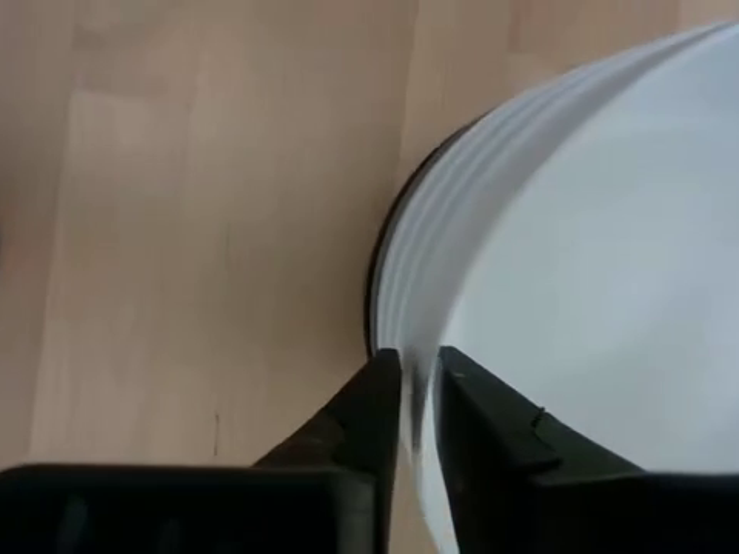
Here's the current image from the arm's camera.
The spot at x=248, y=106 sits 22.2 centimeters from the camera.
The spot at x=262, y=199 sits 22.4 centimeters from the camera.
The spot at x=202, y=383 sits 22.0 centimeters from the camera.
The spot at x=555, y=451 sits 6.1 centimeters from the camera.
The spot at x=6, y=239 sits 20.4 centimeters from the camera.
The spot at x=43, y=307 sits 20.7 centimeters from the camera.
